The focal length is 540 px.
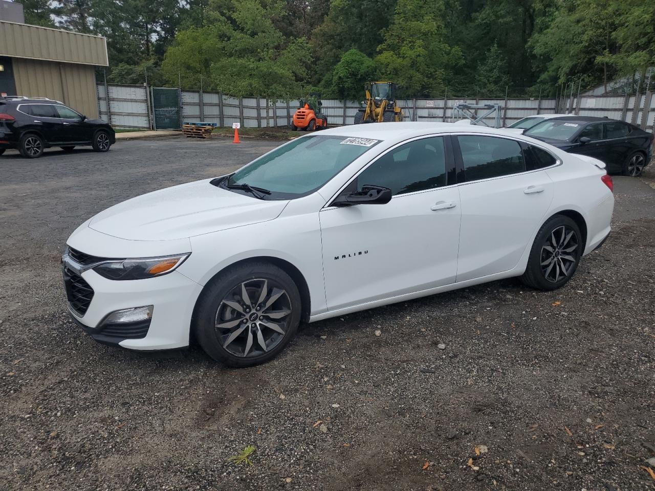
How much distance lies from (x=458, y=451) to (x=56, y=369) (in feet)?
8.94

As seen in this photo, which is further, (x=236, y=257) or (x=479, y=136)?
(x=479, y=136)

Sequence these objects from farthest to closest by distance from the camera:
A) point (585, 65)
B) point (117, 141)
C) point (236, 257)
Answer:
point (585, 65)
point (117, 141)
point (236, 257)

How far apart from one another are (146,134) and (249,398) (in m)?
24.6

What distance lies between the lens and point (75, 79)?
2619 cm

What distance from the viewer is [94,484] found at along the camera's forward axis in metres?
2.64

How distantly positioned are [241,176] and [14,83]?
78.2 ft

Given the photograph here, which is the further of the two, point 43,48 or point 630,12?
point 43,48

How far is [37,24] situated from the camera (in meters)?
50.1

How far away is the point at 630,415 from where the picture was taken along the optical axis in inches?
125

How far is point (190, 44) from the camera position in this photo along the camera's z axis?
3972cm

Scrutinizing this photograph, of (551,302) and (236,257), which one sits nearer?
(236,257)

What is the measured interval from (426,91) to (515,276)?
4115cm

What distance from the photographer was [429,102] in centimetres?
3700

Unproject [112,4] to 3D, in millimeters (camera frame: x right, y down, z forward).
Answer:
(-21531, -24200, 53781)

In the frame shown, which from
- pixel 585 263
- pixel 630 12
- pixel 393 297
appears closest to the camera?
pixel 393 297

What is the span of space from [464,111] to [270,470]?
3460cm

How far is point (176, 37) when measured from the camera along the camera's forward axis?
43.8 meters

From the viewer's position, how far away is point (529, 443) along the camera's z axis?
9.62 ft

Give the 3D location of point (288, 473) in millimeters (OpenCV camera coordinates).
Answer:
(-196, 1157, 2721)

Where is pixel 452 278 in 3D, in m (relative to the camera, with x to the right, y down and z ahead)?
(1.05, 0.28, 4.48)

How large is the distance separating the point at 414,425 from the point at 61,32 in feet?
90.1

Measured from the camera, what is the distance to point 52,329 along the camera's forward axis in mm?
4324
